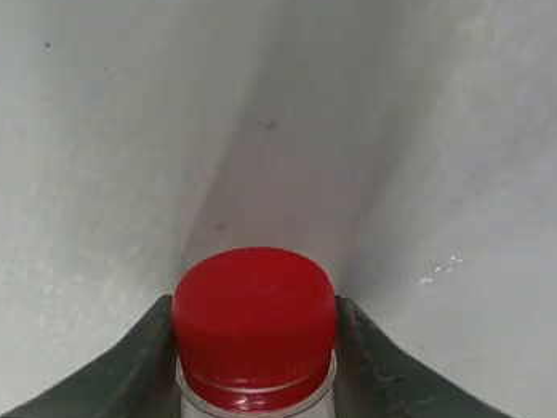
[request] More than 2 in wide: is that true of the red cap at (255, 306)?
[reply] no
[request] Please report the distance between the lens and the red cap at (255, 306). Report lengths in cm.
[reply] around 11.8 cm
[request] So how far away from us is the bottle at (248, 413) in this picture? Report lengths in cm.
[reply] around 12.0 cm
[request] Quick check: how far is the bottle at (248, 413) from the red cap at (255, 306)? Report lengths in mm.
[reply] around 21 mm
